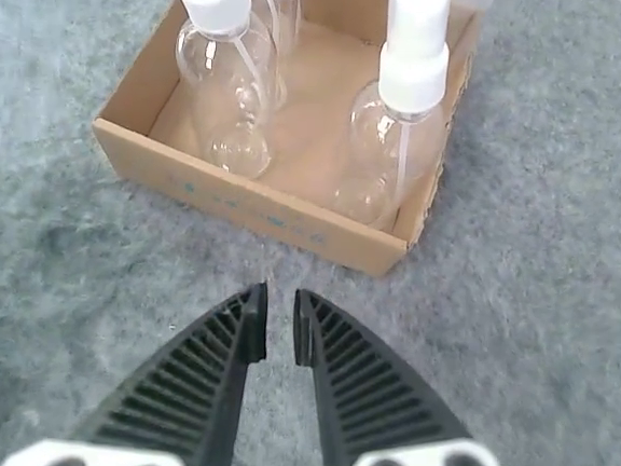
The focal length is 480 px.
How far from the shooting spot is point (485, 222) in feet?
1.05

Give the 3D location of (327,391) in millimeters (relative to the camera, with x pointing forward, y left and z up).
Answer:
(96, -3, -31)

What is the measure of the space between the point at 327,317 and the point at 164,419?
0.149ft

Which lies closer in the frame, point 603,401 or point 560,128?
point 603,401

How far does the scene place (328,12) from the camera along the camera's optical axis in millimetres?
347

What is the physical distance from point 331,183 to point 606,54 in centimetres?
26.7

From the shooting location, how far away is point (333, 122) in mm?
341

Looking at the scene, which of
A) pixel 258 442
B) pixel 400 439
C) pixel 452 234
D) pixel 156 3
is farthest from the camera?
pixel 156 3

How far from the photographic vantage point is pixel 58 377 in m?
0.26

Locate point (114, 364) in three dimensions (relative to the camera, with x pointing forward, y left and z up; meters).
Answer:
(0.265, 0.105, -0.070)

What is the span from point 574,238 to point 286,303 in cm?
19.6

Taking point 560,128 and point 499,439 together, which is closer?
point 499,439

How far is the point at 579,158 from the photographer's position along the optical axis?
1.144ft

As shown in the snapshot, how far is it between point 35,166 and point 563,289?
1.126 ft

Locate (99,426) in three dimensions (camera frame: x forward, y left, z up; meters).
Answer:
(0.086, 0.037, -0.034)

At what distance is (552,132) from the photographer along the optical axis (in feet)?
1.17

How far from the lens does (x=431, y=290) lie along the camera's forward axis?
30.1cm

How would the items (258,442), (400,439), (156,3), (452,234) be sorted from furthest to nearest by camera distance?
(156,3) > (452,234) > (258,442) > (400,439)

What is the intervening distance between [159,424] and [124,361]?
0.20 meters

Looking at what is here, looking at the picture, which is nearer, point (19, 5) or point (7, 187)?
point (7, 187)

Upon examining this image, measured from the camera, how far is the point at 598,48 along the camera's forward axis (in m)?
0.40

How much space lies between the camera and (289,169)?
0.32 m

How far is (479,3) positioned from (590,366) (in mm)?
217
